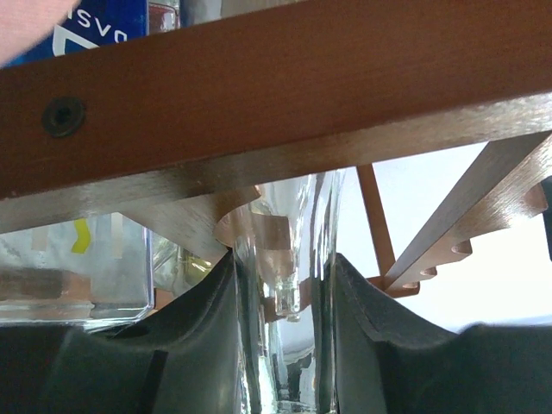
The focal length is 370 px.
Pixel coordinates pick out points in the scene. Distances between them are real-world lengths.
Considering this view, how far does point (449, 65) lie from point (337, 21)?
25 millimetres

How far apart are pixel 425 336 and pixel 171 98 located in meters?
0.070

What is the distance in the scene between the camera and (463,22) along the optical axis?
0.074 meters

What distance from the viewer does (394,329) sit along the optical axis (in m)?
0.072

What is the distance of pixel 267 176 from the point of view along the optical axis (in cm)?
9.0

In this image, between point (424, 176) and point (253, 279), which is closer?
point (253, 279)

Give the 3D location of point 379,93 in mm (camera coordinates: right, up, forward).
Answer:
(21, 23, 75)

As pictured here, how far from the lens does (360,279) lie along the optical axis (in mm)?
108

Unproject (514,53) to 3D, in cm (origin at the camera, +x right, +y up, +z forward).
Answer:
(4.8, 3.1, 7.1)

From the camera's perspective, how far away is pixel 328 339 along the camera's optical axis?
12.5cm

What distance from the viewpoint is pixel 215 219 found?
5.44 inches

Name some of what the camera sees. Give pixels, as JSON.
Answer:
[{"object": "clear wine bottle", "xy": [285, 328]}]

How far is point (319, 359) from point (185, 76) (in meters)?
0.099

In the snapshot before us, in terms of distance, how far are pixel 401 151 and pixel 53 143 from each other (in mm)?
78

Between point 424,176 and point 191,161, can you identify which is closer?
point 191,161

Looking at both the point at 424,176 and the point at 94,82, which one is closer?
the point at 94,82

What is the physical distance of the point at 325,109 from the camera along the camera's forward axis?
0.076 meters

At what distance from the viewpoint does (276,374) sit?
127 millimetres
